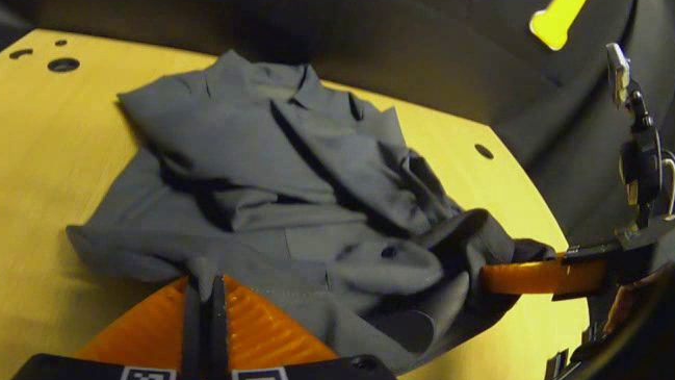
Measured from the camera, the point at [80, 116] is 31 centimeters away.
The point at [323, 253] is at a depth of 32 centimeters.
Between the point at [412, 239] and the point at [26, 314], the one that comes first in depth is the point at [26, 314].
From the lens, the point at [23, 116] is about 26 centimeters away.
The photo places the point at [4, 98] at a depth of 26 centimeters.
